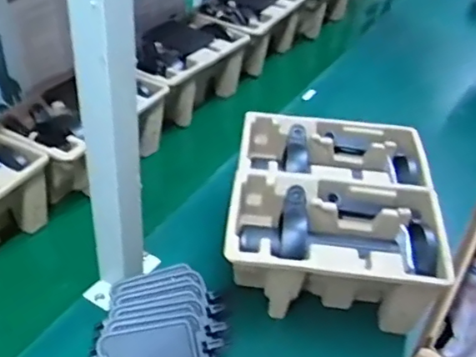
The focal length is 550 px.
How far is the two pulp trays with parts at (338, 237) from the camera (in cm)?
66.5
